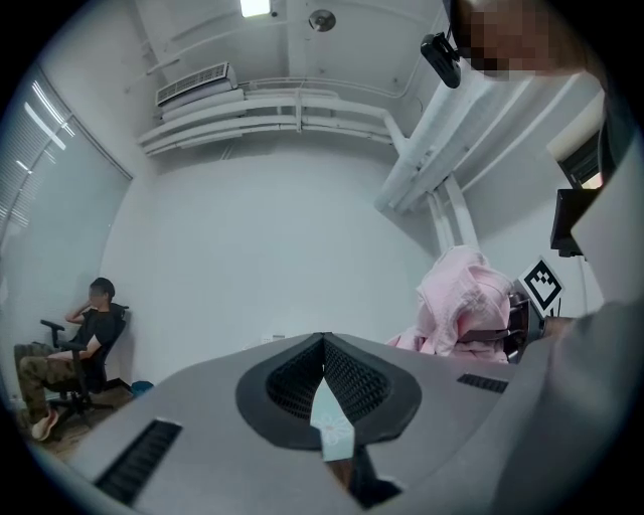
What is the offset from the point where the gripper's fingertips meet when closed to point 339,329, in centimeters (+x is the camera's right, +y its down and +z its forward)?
(12.8, 47.8, 93.4)

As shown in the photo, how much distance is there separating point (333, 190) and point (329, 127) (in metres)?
0.630

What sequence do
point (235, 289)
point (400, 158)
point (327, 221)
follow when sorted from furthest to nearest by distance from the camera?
1. point (327, 221)
2. point (235, 289)
3. point (400, 158)

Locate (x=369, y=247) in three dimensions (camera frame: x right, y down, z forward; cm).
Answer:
(40.8, -7.6, 123.3)

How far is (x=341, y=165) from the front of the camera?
4.733 ft

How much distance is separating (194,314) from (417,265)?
1.931 meters

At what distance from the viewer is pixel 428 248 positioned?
1.307 metres

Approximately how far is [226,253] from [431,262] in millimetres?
1820

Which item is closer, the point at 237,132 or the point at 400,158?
the point at 400,158

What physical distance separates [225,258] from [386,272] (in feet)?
4.303

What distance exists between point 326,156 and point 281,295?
146.2 centimetres

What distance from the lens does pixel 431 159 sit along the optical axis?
775 millimetres

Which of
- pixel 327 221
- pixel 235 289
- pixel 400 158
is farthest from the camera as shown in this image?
pixel 327 221

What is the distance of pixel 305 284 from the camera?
3.633 feet

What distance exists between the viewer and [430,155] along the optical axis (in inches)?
31.23

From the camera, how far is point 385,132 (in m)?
1.166

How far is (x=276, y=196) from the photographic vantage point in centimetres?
127.1

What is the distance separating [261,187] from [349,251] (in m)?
0.995

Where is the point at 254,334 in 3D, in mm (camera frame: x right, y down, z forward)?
(-483, 561, 977)

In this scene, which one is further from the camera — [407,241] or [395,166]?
[407,241]

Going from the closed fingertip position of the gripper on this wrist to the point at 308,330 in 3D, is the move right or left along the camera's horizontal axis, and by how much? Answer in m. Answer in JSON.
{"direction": "left", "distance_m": 0.098}

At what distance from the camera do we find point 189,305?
0.966m

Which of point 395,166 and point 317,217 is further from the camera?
point 317,217

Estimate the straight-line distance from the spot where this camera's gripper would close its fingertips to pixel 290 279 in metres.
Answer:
1.030

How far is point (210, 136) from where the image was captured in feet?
3.564

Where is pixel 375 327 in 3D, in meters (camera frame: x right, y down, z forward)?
(0.422, 0.544, 1.071)

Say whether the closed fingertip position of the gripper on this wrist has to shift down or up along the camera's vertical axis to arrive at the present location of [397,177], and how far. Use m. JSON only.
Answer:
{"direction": "up", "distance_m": 0.613}
